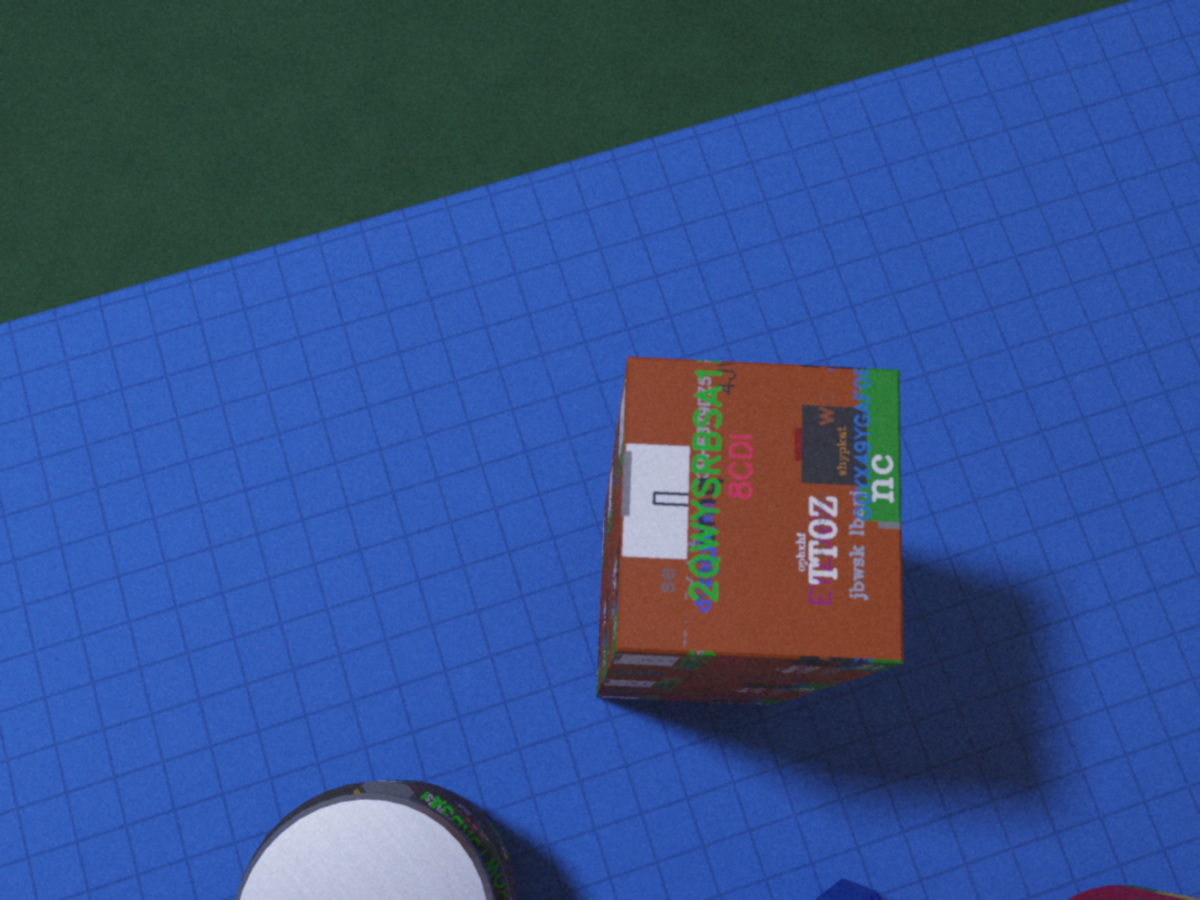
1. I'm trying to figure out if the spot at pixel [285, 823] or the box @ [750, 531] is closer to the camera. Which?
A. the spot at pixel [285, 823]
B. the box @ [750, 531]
B
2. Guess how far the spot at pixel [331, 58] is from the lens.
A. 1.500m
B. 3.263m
A
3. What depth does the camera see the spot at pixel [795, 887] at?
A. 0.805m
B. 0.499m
B
